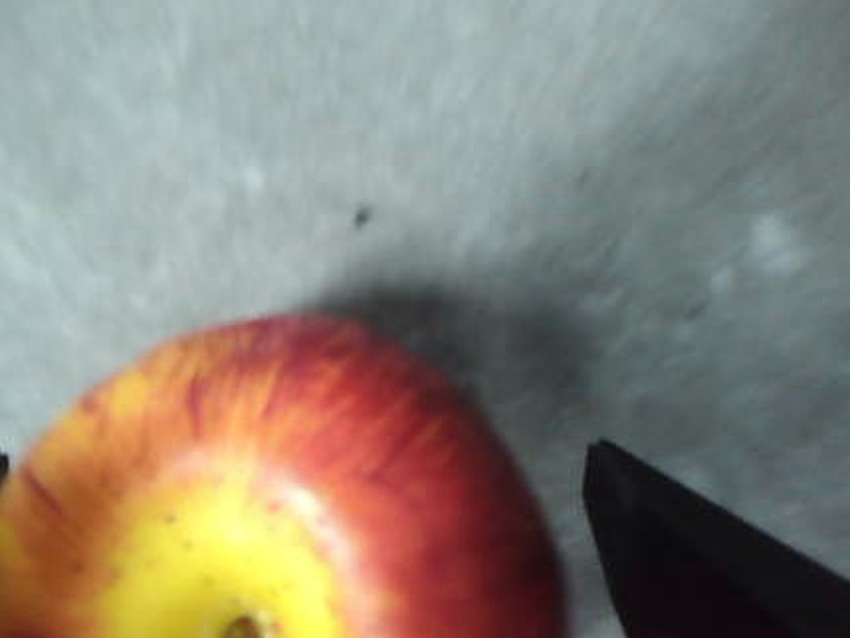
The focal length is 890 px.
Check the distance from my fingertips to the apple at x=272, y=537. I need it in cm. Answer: around 3.1 centimeters
